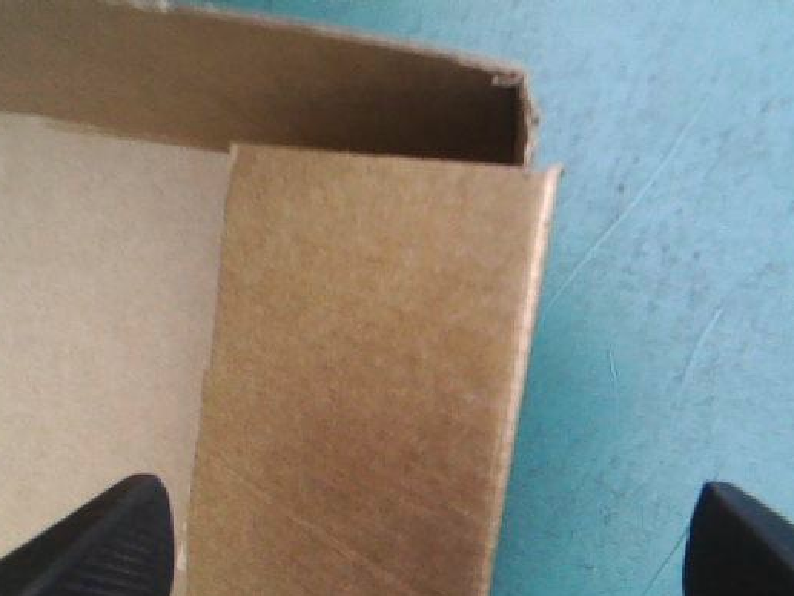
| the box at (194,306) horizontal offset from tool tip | 7.8 cm left |
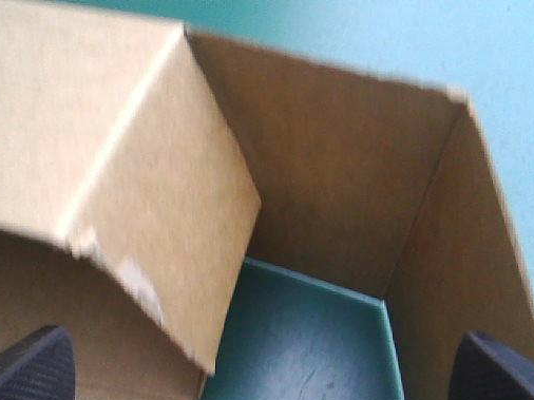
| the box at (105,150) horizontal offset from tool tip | 4.7 cm left |
